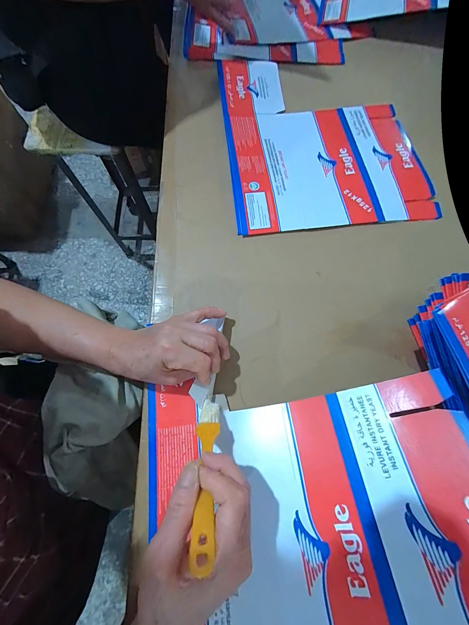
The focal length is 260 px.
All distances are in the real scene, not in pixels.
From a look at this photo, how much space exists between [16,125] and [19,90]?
0.622 m

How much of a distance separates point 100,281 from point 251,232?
3.133 feet

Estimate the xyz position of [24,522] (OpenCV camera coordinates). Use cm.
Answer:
(-23.1, 23.1, 28.3)

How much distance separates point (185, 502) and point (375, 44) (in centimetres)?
78.4

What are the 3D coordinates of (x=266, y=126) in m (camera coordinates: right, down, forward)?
(0.053, -0.305, 0.422)

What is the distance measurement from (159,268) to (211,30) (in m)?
0.477

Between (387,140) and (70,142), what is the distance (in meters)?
0.674

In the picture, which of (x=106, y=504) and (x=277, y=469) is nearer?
(x=277, y=469)

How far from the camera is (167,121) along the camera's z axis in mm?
428

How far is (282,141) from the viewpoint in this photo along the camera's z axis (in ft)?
1.345

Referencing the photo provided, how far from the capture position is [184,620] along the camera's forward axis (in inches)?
6.17

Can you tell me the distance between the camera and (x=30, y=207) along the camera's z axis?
1.087 m

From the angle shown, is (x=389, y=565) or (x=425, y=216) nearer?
(x=389, y=565)

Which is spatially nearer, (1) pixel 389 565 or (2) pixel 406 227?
(1) pixel 389 565

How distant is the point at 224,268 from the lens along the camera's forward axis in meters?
0.350

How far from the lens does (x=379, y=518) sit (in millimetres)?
200

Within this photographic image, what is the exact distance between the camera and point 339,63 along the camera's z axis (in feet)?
1.584

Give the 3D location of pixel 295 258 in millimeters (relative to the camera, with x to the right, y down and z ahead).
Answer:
(84, -74, 353)

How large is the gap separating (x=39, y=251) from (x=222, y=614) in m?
1.343

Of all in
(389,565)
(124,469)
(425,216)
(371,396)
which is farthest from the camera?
(425,216)

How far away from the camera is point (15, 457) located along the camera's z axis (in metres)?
0.289

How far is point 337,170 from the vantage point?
1.301 ft

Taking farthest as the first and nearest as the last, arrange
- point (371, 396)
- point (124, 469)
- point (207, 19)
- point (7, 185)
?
1. point (7, 185)
2. point (207, 19)
3. point (124, 469)
4. point (371, 396)
